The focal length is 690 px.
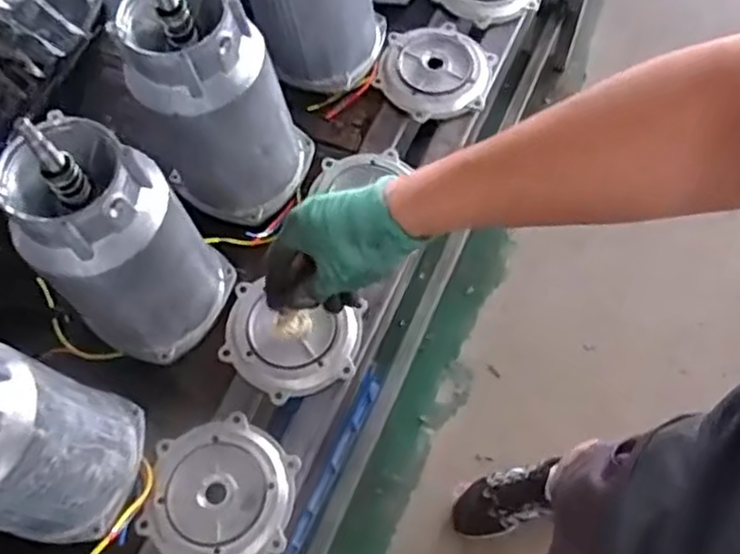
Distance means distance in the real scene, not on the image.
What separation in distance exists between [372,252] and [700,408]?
1186 mm

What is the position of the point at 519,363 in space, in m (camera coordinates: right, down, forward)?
(0.326, 0.188, 1.478)

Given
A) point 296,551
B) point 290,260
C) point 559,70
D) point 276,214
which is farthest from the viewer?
point 559,70

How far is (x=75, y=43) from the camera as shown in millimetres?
777

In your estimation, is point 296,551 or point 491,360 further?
point 491,360

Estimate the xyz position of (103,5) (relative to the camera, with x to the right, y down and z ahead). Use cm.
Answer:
(-32.4, -33.0, 86.6)

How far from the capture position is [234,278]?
2.273 feet

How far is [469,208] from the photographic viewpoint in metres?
0.473

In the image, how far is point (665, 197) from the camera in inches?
16.52

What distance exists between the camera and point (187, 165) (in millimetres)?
808

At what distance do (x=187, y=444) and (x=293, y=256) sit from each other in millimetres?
206

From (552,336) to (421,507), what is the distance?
1.510 ft

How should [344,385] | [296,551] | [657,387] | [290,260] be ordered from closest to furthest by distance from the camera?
[290,260], [344,385], [296,551], [657,387]

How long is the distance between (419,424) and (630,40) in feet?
3.973

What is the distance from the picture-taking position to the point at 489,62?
2.586 feet

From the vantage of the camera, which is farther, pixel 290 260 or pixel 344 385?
pixel 344 385

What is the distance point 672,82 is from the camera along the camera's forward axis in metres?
0.388

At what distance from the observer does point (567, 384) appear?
4.816 ft

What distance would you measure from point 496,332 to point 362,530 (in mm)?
500

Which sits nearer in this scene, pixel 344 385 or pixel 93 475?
pixel 93 475

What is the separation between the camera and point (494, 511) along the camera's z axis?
130.3 cm

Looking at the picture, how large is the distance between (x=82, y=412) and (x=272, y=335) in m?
0.172

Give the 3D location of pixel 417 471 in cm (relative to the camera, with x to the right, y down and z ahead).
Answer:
(9.7, 39.9, 139.5)
